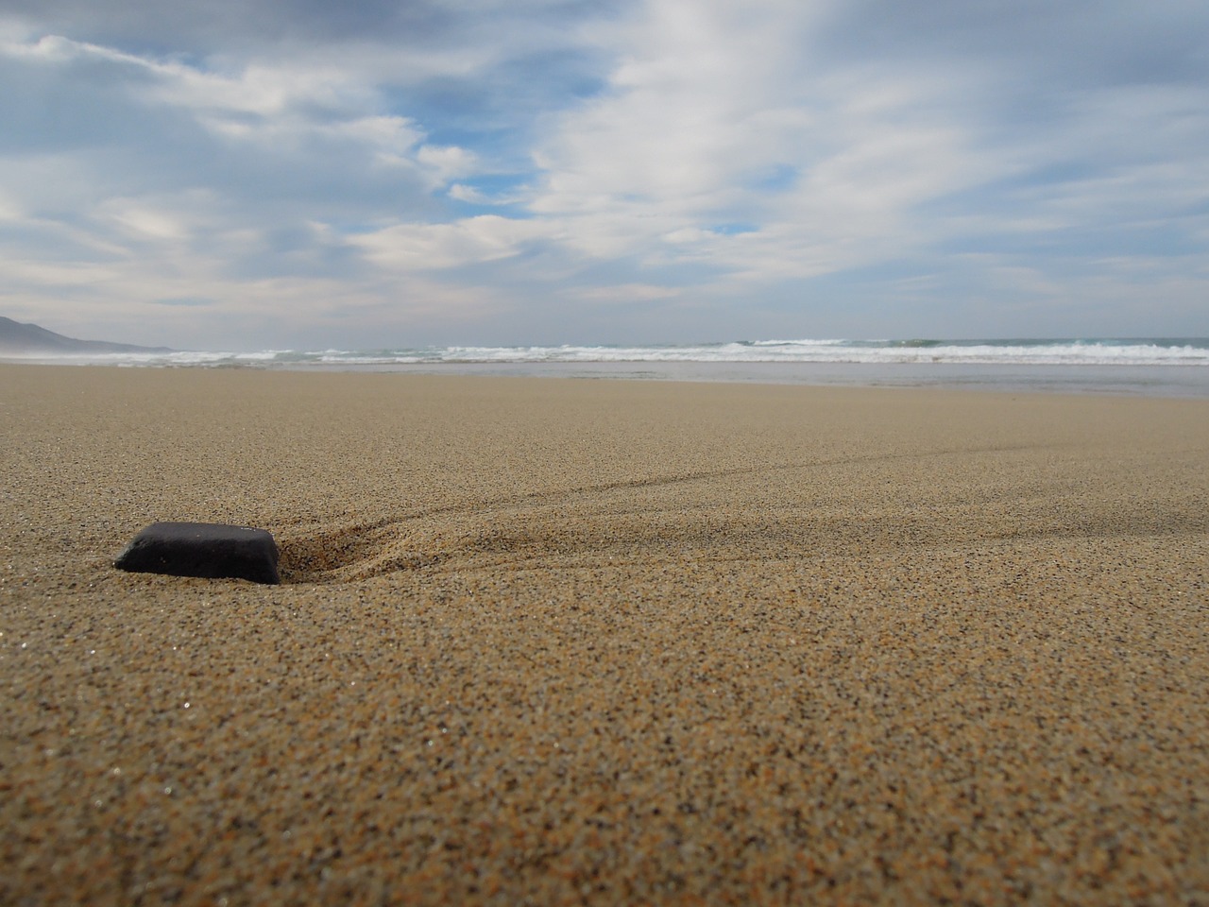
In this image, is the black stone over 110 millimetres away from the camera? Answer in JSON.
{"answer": true}
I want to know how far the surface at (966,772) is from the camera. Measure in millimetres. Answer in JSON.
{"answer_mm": 163}
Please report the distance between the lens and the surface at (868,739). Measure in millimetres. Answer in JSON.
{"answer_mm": 172}
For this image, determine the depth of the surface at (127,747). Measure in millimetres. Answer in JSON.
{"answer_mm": 162}
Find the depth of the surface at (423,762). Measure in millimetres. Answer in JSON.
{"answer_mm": 162}
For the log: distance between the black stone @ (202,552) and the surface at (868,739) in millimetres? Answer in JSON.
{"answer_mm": 200}
